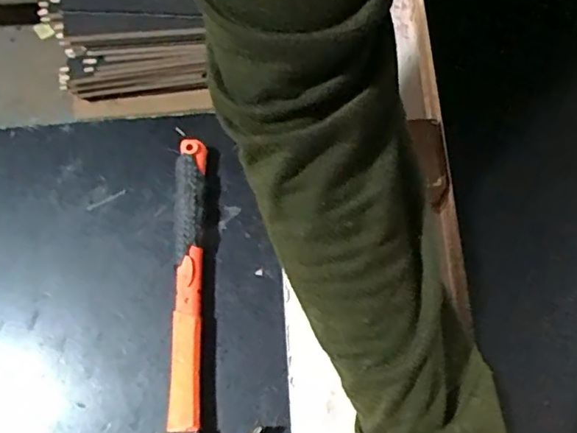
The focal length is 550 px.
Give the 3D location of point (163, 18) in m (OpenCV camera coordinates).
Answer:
(-0.256, -0.408, 1.185)

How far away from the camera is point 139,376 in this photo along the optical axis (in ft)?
1.302

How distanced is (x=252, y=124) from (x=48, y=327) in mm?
250

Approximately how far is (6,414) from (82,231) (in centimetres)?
14.1

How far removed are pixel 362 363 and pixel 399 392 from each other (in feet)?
0.083

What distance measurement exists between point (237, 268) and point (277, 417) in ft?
0.376

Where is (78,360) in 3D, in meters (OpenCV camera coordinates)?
(-0.151, 0.105, 0.398)

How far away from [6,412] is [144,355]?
0.097 metres

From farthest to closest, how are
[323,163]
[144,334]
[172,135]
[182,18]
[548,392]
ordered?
1. [182,18]
2. [172,135]
3. [144,334]
4. [548,392]
5. [323,163]

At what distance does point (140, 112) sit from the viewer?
1.240 m

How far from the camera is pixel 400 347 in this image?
28.6 cm

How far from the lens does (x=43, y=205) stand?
441 millimetres

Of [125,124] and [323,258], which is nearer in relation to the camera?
[323,258]

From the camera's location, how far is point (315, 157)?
0.259 meters

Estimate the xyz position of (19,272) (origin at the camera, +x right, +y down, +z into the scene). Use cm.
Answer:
(-20.2, 4.4, 42.3)

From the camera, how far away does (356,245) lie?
0.885 feet

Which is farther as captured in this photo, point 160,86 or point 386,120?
point 160,86

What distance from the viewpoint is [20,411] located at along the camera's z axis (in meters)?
0.382

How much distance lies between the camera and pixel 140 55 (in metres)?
1.193

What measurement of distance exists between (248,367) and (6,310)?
181mm

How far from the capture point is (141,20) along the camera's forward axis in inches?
46.32

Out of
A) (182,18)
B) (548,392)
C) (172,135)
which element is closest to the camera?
(548,392)

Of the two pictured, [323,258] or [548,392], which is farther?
[548,392]
